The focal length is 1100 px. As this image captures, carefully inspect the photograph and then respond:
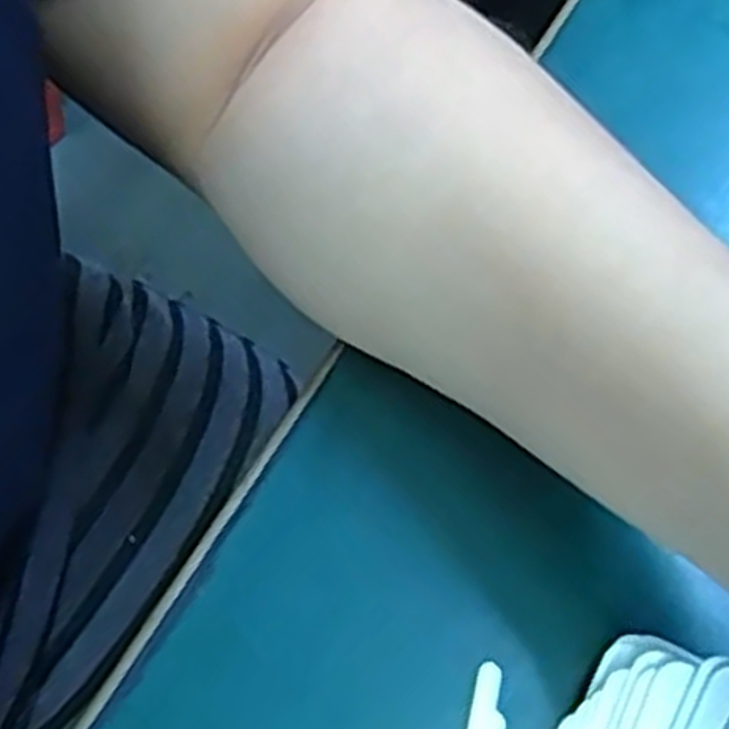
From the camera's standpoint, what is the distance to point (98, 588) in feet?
1.334

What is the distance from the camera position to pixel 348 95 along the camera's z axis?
0.850 ft

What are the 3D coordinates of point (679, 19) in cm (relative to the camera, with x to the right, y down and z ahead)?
(10.2, -11.2, 35.5)

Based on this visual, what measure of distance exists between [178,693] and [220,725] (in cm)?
1.2

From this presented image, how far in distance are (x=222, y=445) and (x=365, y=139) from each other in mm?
207

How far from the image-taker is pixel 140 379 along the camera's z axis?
1.436ft

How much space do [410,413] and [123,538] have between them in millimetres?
164

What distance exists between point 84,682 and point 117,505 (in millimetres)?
68

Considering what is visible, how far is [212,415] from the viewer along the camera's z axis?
0.442m

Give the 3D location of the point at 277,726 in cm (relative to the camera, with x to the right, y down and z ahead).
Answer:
(-2.0, 8.3, 25.8)

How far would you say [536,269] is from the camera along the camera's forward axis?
0.222m

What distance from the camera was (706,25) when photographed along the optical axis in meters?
0.353

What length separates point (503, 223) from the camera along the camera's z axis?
0.228 m

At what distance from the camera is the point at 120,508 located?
0.410 metres

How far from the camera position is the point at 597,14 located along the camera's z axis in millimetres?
359

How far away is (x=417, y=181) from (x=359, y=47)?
0.145 ft

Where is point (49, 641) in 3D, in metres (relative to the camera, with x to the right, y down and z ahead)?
(-0.112, 0.099, 0.394)
